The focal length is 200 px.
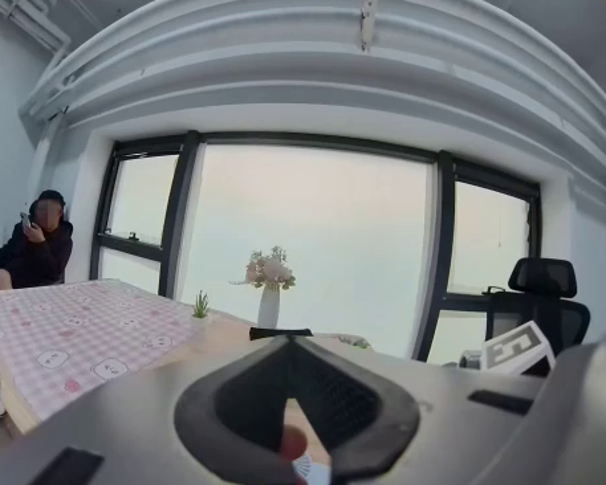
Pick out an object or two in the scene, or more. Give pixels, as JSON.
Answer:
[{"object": "fan", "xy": [312, 477]}]

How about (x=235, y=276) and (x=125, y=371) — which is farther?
(x=235, y=276)

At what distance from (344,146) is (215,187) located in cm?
88.7

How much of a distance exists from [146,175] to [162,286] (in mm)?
933

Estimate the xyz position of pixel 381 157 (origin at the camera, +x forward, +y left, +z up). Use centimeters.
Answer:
(116.7, -49.6, 53.6)

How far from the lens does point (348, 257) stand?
1166 millimetres

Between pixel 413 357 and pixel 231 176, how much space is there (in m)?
1.650

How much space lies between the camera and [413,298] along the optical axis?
3.698 ft

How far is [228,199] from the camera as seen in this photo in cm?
125.4

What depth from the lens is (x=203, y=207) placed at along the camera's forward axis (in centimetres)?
127.6

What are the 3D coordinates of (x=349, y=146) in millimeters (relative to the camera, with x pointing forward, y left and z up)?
(1146, -289, 588)

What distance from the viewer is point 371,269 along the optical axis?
3.779 feet

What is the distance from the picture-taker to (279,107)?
3.043 feet

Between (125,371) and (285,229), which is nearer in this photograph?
(125,371)

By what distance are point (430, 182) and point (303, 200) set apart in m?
0.823

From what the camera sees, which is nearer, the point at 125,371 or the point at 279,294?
the point at 125,371

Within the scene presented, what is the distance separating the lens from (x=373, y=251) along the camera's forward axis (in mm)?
1156

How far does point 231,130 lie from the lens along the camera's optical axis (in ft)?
3.945
